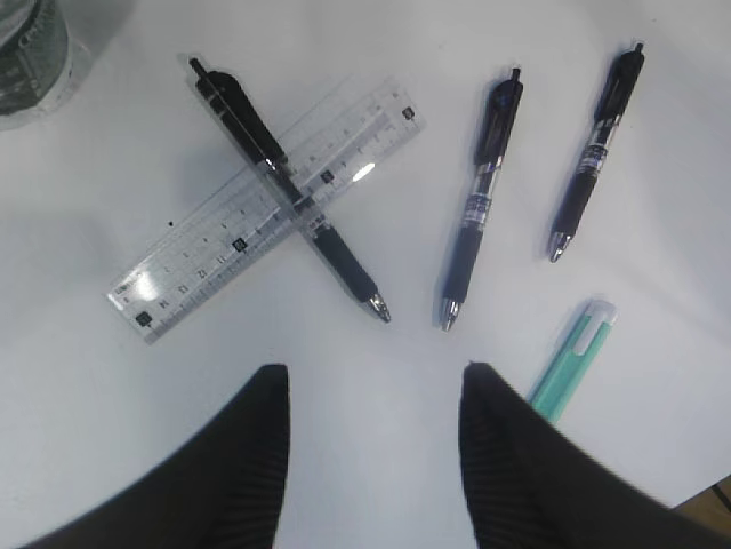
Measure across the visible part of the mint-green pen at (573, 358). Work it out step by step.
Real span ≈ 1.6 cm
Endpoints: (561, 351), (587, 366)
Apparent span = √((587 - 561)² + (366 - 351)²) = 30 px
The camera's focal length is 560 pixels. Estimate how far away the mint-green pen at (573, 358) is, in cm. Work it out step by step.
Distance = focal length · real span / apparent span = 560 · 1.6 / 30 = 29.9 cm
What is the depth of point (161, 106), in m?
0.245
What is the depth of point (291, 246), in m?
0.262
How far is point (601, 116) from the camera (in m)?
0.328
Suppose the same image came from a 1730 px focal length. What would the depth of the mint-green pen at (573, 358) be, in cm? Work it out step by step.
Distance = focal length · real span / apparent span = 1730 · 1.6 / 30 = 92.3 cm
